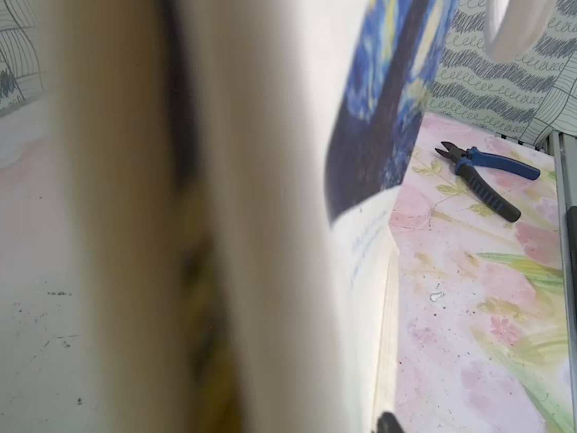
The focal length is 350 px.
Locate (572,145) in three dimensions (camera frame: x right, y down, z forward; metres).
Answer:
(0.488, -0.115, 0.561)

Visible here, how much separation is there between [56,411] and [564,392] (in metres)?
0.416

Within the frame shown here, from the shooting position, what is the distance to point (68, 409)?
0.264 m

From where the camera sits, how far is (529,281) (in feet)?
1.200

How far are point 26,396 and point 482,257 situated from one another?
43.9cm

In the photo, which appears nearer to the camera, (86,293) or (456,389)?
(456,389)

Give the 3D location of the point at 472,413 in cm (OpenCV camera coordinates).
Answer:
(15.5, 15.5, 27.2)

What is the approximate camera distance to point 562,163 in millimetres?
526

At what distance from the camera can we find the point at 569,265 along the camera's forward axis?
0.384 meters

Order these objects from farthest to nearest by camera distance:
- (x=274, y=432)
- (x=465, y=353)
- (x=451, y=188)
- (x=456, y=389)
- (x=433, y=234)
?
(x=451, y=188) > (x=433, y=234) > (x=465, y=353) > (x=456, y=389) > (x=274, y=432)

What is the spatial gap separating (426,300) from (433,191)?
17.0 cm

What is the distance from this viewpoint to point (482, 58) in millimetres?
582

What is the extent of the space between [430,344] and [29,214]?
0.416 meters

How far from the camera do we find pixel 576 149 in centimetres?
55.1

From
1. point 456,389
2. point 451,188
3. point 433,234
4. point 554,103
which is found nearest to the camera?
point 456,389

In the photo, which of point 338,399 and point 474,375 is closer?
point 338,399

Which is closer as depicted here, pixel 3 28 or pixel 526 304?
pixel 526 304

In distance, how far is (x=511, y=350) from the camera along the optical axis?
1.019 feet

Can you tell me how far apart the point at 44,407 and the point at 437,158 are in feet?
1.673

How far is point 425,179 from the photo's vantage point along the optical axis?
47.2cm

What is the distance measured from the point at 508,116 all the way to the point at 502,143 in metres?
0.105

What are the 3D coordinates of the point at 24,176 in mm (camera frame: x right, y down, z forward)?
(-288, -40, 419)

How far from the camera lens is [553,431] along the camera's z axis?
264mm
